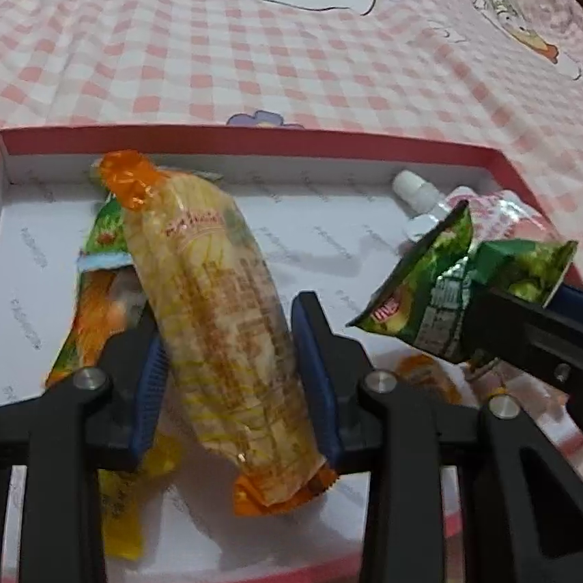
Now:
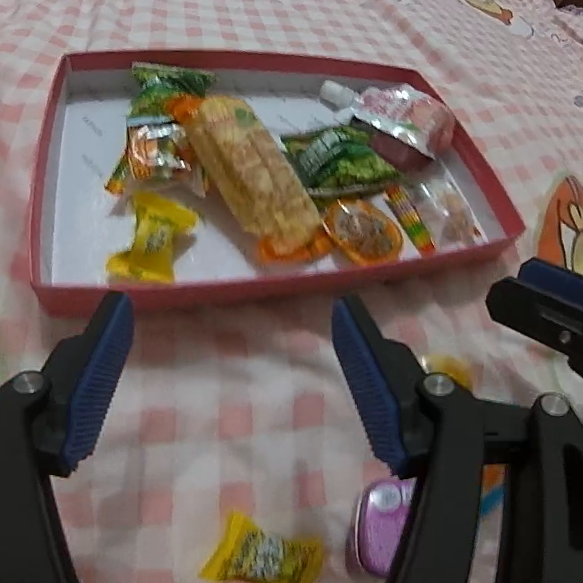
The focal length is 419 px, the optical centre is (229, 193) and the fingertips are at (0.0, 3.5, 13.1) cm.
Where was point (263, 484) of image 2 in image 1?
out of view
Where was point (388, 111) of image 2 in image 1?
[484, 229]
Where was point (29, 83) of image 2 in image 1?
out of view
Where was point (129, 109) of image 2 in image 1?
[89, 222]
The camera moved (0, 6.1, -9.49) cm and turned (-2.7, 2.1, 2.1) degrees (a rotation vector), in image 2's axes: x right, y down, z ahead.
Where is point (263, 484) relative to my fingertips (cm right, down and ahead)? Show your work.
Match in image 1: out of view, so can't triangulate
Depth ≈ 14.5 cm
Right of the camera ≈ 1.4 cm
Down from the camera ≈ 12.2 cm
Offset = (right, down, depth) - fingertips = (1.4, 12.2, 14.5) - (0.0, 3.5, 13.1) = (1.4, 8.7, 1.4) cm
Is that point where the fingertips would close? no
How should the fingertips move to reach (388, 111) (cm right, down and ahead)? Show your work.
Match in image 1: (484, 229)
Lens distortion: too large to triangulate
Depth ≈ 27.0 cm
Right of the camera ≈ 11.0 cm
Down from the camera ≈ -5.7 cm
Offset = (right, down, depth) - fingertips = (11.0, -5.7, 27.0) - (0.0, 3.5, 13.1) = (11.0, -9.2, 13.9) cm
Is that point where the fingertips would close? no
